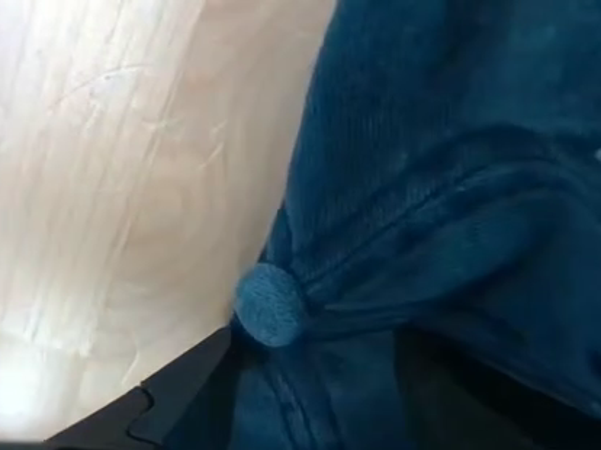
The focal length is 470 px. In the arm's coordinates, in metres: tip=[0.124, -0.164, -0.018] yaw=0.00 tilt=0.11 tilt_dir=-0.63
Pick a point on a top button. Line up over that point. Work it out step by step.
Top button: pixel (266, 304)
Where the gripper would land: (301, 348)
Gap right in the image ≈ -0.009 m
Gap up in the image ≈ 0.014 m
Image right, in the arm's axes = (cos(yaw), sin(yaw)) = (cos(0.00), sin(0.00)) = (1.000, 0.000)
Image up, in the arm's axes = (-sin(yaw), cos(yaw)) = (0.000, 1.000)
Move = gap right × image right + gap up × image up = -0.009 × (1.000, 0.000) + 0.014 × (0.000, 1.000) = (-0.009, 0.014) m
New position = tip + move = (0.124, -0.164) + (-0.009, 0.014) = (0.115, -0.150) m
Length of the move = √((-0.009)² + 0.014²) = 0.017 m
Already lined up (within 0.02 m)? 0.017 < 0.02, so yes
